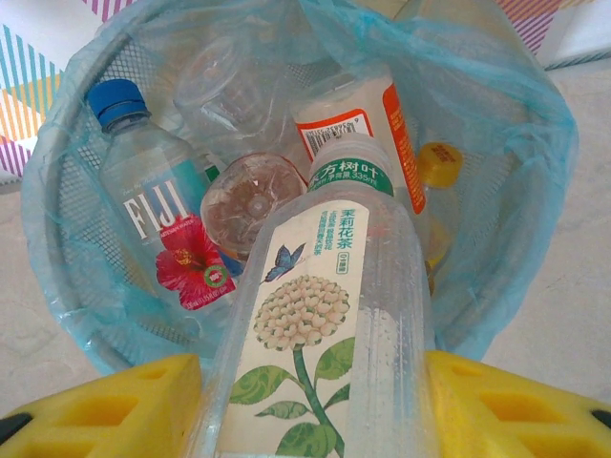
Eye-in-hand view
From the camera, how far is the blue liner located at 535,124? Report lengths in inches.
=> 6.0 inches
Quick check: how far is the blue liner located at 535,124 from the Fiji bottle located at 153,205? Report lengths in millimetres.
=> 188 millimetres
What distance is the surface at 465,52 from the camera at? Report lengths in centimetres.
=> 17.1 centimetres
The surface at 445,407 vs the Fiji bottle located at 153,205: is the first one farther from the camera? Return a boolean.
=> false
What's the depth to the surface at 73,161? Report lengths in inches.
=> 8.7 inches
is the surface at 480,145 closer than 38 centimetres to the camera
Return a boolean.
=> true
